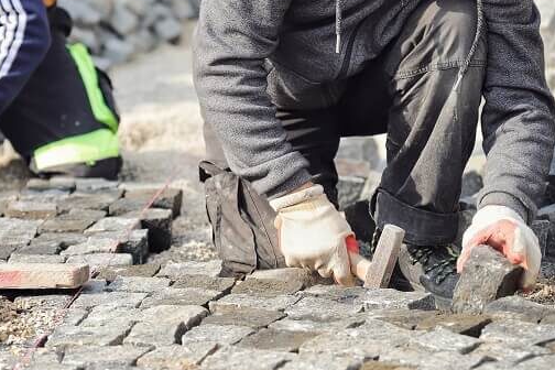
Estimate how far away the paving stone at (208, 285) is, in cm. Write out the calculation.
Endpoints: (173, 282), (234, 285)
True size ≈ 13.8 cm
Size in pixels = √((234 - 173)² + (285 - 282)²) = 61 px
Focal length ≈ 1350 px
Distance = focal length × true size / size in pixels = 1350 × 13.8 / 61 = 305.4 cm
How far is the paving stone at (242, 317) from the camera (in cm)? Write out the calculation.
Endpoints: (209, 314), (277, 320)
True size ≈ 14.4 cm
Size in pixels = √((277 - 209)² + (320 - 314)²) = 68 px
Distance = focal length × true size / size in pixels = 1350 × 14.4 / 68 = 285.9 cm
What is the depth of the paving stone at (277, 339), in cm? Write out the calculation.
Endpoints: (240, 344), (315, 333)
True size ≈ 15.0 cm
Size in pixels = √((315 - 240)² + (344 - 333)²) = 76 px
Distance = focal length × true size / size in pixels = 1350 × 15.0 / 76 = 266.4 cm
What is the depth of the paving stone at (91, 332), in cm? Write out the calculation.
Endpoints: (48, 342), (130, 330)
True size ≈ 17.1 cm
Size in pixels = √((130 - 48)² + (342 - 330)²) = 83 px
Distance = focal length × true size / size in pixels = 1350 × 17.1 / 83 = 278.1 cm
